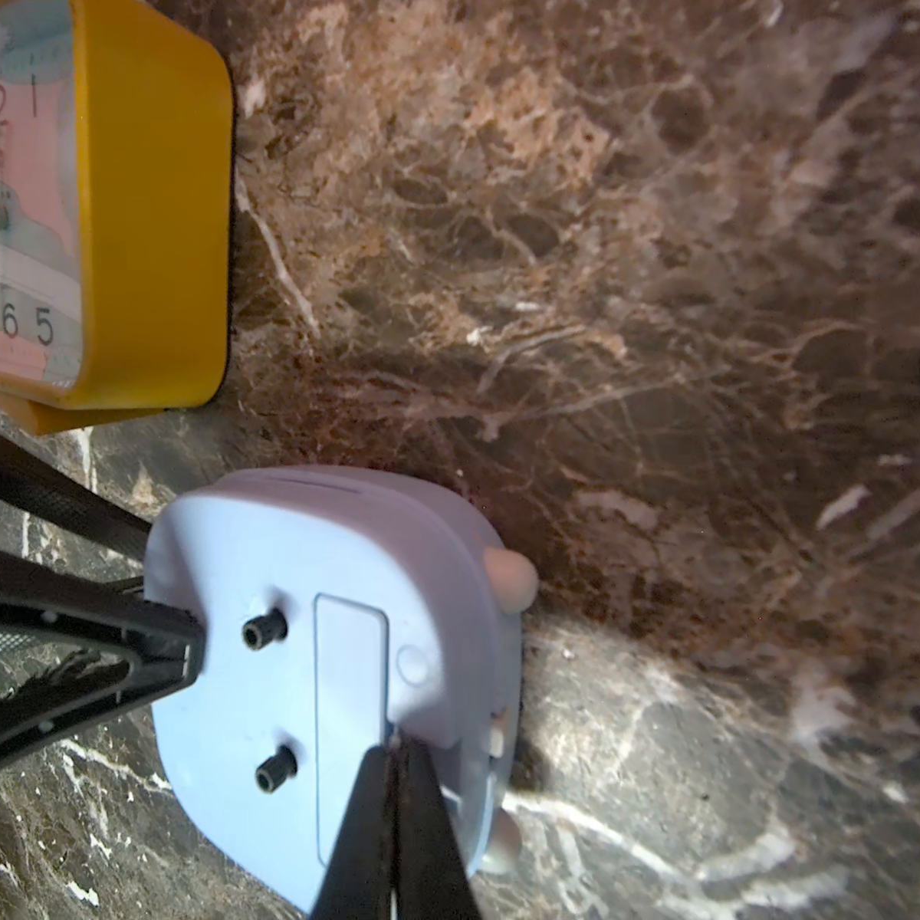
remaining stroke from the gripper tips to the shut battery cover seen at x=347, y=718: 15 millimetres
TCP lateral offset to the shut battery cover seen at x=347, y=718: left 10 millimetres
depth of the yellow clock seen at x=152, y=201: 131 millimetres
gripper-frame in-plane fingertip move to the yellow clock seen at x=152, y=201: left 61 millimetres; up 87 millimetres
